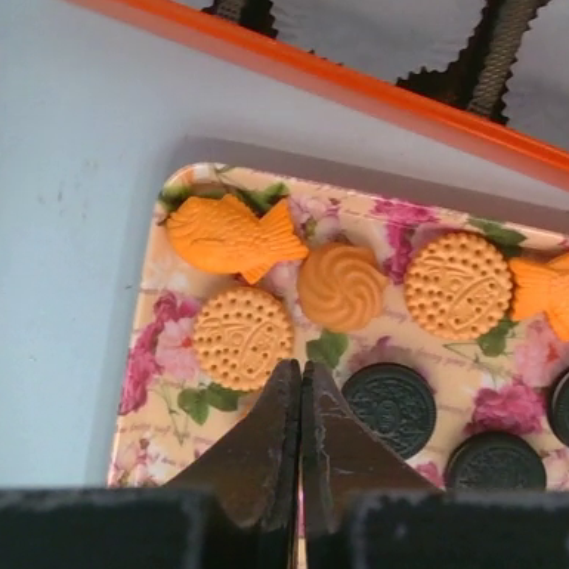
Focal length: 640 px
Counting the fish-shaped cookie at 229,243 and the black cookie at 386,390, how many lie further left in the image than the black cookie at 386,390: none or one?
One.
If you numbered the black cookie at 386,390 and the fish-shaped cookie at 229,243 from right to left, which would get number 1: the black cookie at 386,390 or the fish-shaped cookie at 229,243?
The black cookie.
